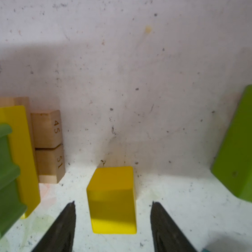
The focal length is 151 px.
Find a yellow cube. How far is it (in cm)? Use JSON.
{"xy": [112, 200], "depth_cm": 9.4}
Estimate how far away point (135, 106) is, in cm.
11.0
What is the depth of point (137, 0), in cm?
9.8
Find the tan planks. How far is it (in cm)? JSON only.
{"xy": [46, 129], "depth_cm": 10.7}
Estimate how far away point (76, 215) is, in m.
0.135
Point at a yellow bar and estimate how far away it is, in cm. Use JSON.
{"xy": [13, 122], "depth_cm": 8.0}
